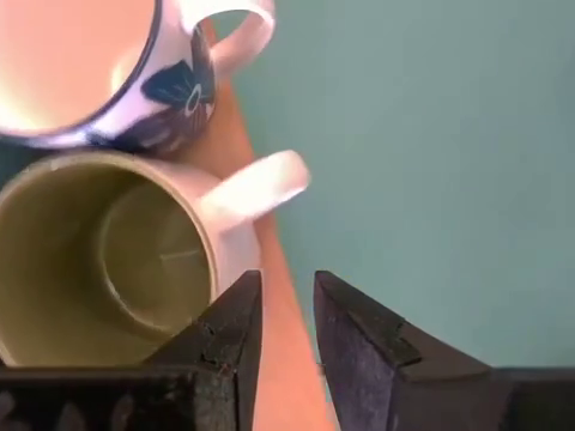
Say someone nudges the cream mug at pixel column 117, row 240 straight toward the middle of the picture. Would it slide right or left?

Right.

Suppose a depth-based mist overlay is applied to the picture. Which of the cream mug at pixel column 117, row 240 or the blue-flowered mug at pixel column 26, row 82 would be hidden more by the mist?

The cream mug.

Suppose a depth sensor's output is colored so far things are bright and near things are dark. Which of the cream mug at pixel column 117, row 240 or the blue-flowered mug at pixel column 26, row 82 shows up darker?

The blue-flowered mug.

